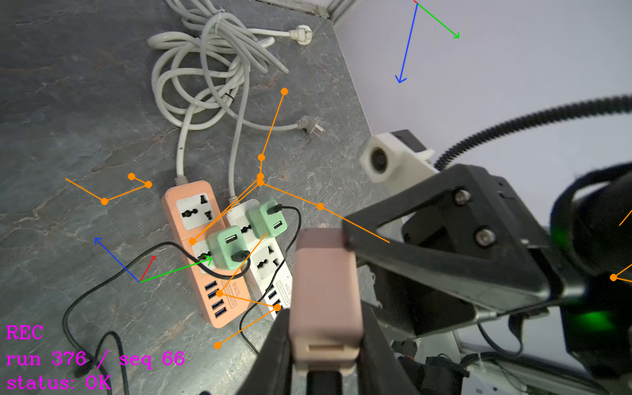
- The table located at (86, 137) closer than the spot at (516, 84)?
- Yes
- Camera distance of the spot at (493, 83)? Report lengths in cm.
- 45.8 cm
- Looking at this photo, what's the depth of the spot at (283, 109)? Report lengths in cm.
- 41.6 cm
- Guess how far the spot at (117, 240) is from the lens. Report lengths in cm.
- 23.4 cm
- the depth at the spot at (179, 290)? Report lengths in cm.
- 26.1 cm
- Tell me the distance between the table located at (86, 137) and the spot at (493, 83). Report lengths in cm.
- 66.6 cm
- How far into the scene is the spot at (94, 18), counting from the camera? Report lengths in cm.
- 25.6 cm
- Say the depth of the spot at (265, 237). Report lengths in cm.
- 28.2 cm
